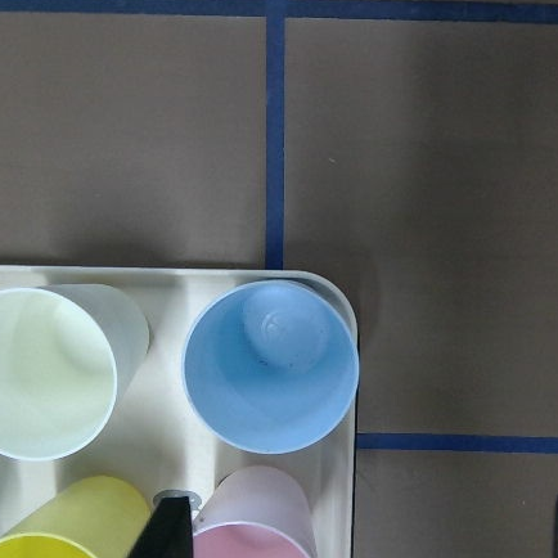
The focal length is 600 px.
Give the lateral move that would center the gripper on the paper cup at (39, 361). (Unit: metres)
left: 0.168

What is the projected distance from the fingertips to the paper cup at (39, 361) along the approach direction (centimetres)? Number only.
15.3

